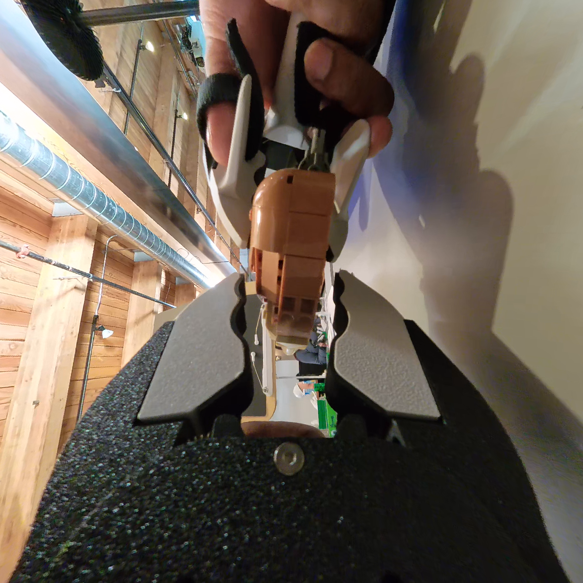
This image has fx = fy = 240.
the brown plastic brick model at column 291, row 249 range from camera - 9.4 cm
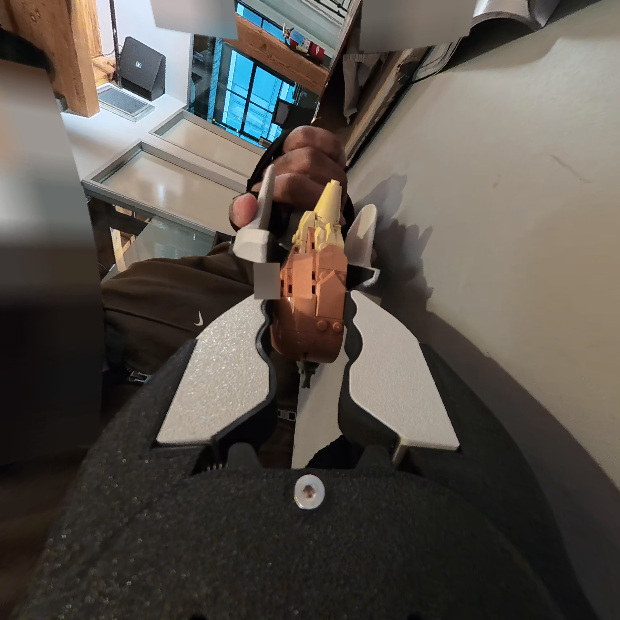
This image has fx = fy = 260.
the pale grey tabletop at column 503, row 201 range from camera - 13.1 cm
